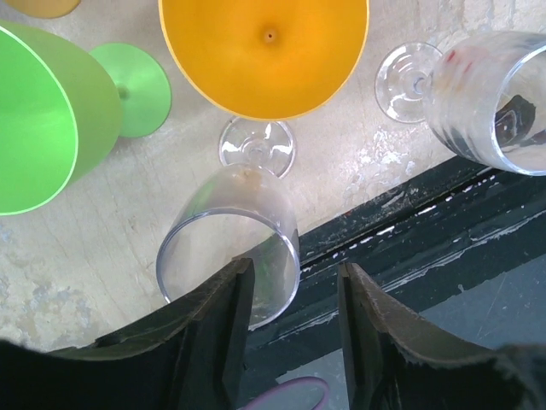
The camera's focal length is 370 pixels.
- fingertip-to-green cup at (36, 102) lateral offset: 16.0 centimetres to the left
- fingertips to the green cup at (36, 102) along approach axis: 11.3 centimetres
